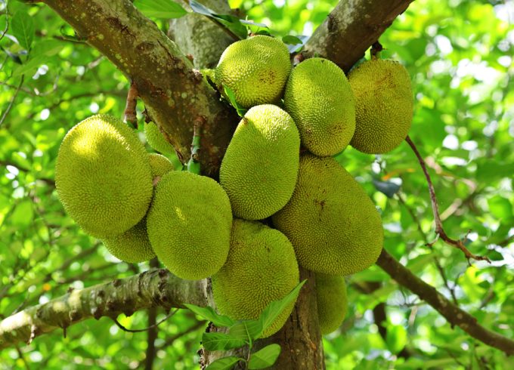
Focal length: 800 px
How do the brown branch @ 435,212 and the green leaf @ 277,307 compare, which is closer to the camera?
green leaf
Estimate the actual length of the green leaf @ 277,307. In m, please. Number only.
0.2
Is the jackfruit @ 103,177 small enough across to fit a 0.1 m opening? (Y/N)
N
